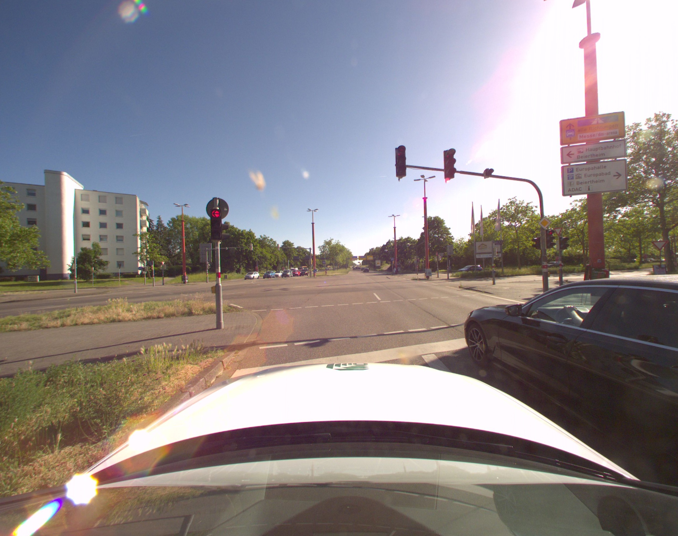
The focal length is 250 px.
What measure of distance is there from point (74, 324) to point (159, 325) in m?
3.25

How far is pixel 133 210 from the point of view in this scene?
5678 cm

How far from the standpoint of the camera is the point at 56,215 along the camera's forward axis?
157 ft

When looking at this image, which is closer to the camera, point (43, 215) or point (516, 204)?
point (516, 204)

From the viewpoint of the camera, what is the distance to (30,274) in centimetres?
4869

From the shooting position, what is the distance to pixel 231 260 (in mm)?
64556

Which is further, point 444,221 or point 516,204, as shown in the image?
point 444,221

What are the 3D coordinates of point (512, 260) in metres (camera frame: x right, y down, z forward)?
(46.53, -1.75, 70.13)

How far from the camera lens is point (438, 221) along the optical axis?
6528cm

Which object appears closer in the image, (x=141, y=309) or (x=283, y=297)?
(x=141, y=309)

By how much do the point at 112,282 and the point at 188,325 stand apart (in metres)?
51.1

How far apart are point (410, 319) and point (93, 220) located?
72165 millimetres

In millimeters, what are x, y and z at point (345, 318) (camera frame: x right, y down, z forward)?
(57, 1610, 7901)

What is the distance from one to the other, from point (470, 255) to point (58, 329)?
74771 mm

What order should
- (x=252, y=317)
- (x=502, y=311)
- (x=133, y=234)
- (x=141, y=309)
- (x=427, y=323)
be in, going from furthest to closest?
(x=133, y=234) → (x=141, y=309) → (x=252, y=317) → (x=427, y=323) → (x=502, y=311)

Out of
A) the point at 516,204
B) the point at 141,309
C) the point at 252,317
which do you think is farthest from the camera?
the point at 516,204

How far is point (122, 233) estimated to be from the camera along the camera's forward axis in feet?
183

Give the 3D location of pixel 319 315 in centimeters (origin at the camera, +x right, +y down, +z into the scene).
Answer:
(-81, 162, 855)

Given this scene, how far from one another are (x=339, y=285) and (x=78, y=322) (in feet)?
53.0

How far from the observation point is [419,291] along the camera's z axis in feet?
52.2

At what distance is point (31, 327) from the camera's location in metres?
7.78

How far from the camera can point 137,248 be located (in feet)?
159

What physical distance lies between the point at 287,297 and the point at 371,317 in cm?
714
